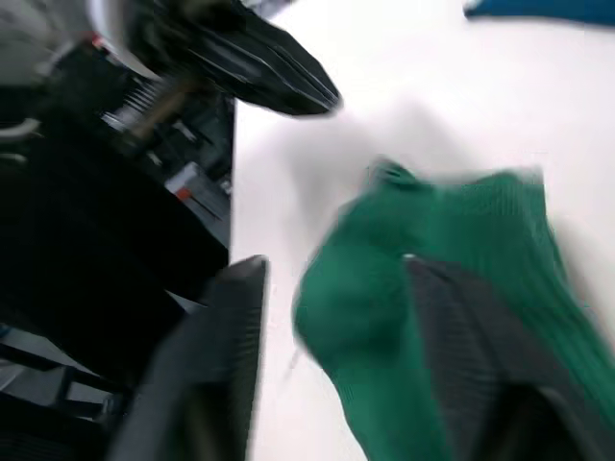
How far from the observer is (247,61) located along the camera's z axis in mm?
147

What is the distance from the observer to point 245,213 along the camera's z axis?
0.287m

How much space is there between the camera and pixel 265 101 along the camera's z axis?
0.497 ft

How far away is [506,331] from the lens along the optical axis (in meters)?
0.065

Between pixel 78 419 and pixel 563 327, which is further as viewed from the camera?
pixel 78 419

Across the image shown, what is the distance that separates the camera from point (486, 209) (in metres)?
0.132

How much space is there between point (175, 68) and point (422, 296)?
149 millimetres

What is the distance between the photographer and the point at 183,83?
6.82 inches

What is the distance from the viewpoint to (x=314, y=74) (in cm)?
14.1

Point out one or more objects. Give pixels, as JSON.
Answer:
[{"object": "green fabric", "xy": [382, 288]}]

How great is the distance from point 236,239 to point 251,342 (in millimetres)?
209

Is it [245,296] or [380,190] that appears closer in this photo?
[245,296]

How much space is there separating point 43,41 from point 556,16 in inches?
11.83

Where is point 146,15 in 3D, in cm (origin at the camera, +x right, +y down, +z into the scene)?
(-6.6, -8.9, 15.3)

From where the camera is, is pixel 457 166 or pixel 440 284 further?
pixel 457 166

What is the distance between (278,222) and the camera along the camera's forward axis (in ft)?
0.848

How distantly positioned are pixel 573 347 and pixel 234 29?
15.9 centimetres

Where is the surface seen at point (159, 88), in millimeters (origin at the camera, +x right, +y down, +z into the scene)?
(-67, -64, 169)
